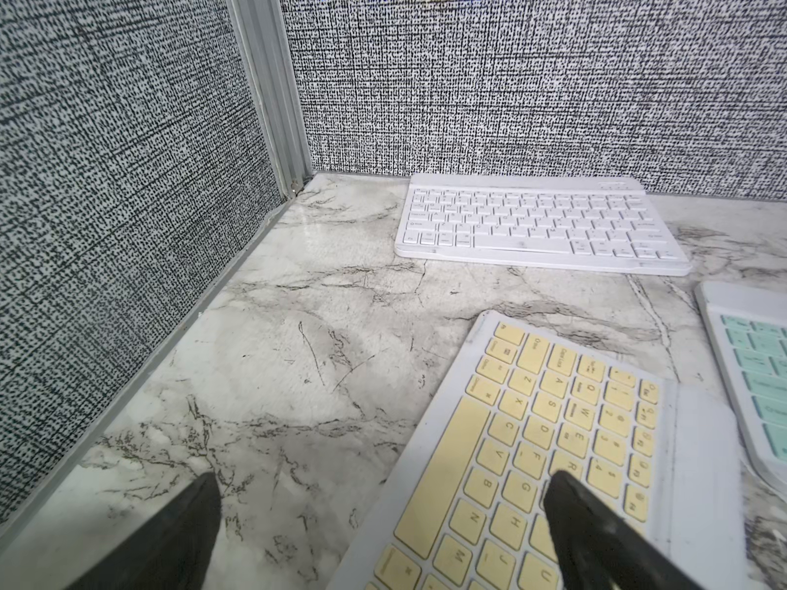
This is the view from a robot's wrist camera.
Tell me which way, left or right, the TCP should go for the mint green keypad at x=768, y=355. Right.
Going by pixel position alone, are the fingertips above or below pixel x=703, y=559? Above.
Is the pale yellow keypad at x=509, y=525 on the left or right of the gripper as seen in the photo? Right.
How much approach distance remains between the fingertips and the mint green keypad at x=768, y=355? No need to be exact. Approximately 11 centimetres.
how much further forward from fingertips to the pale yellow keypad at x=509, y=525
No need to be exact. Approximately 3 centimetres.
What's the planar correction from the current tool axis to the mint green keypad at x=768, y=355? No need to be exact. 25 centimetres right, 4 centimetres down.
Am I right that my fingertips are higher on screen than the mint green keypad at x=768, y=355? No.
